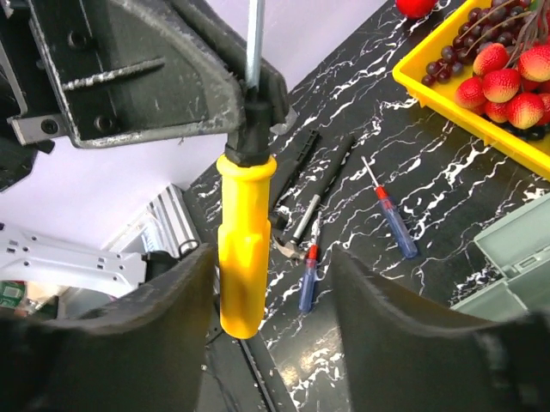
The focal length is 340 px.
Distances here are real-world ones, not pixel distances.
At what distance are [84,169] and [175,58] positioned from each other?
2.370 ft

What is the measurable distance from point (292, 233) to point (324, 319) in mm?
158

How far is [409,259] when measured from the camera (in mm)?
476

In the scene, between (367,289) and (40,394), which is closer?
(40,394)

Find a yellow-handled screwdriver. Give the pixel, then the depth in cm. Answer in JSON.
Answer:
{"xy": [245, 245], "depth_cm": 11.6}

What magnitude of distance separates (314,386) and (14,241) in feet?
1.437

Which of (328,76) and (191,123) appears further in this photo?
(328,76)

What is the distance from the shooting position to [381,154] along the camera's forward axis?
22.22 inches

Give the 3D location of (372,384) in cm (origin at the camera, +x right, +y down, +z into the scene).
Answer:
(2.4, 4.5, 8.6)

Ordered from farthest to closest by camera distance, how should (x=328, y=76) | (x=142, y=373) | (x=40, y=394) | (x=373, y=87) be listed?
(x=328, y=76), (x=373, y=87), (x=142, y=373), (x=40, y=394)

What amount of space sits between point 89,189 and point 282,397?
1.936 feet

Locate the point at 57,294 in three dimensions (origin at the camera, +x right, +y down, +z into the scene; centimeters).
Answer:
(-58.0, 22.4, 87.4)

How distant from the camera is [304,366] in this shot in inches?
19.27

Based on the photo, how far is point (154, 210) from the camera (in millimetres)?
821

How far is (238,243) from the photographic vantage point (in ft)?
0.381

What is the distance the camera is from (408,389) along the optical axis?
6.7cm

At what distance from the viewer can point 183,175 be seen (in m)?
0.831

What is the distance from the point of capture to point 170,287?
9.4cm
